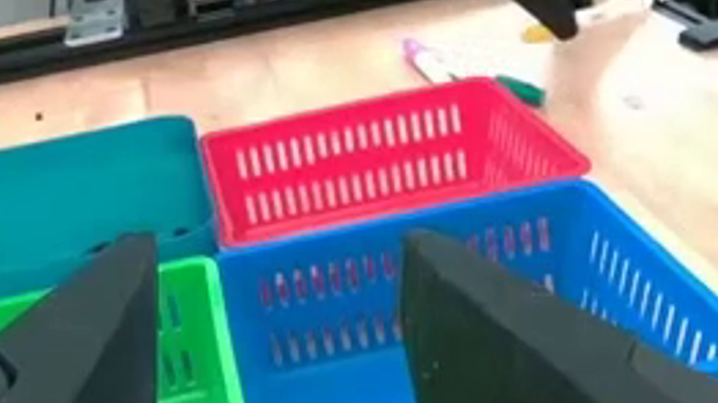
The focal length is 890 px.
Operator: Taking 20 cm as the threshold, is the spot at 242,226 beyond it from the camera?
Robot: yes
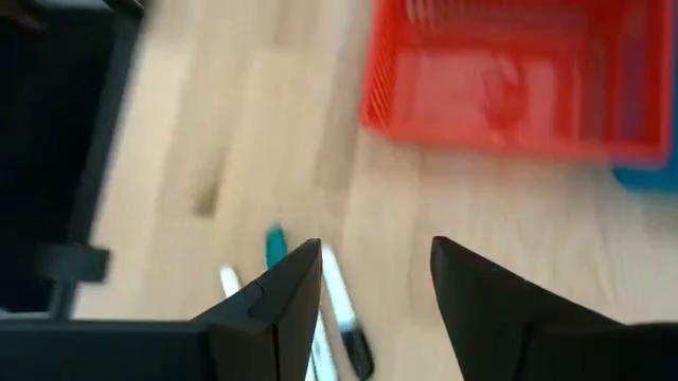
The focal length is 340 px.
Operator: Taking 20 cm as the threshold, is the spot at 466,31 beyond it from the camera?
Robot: yes
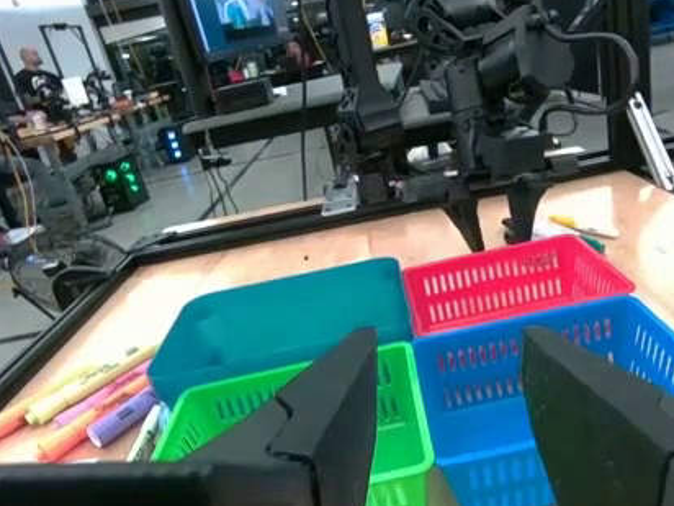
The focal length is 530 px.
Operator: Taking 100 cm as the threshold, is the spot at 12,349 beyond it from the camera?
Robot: yes
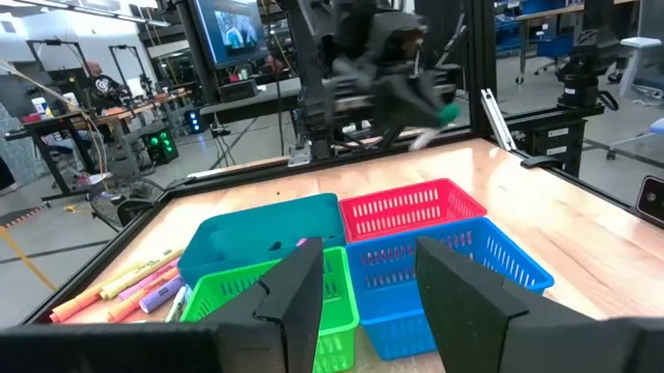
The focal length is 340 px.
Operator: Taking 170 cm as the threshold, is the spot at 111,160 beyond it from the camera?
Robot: yes
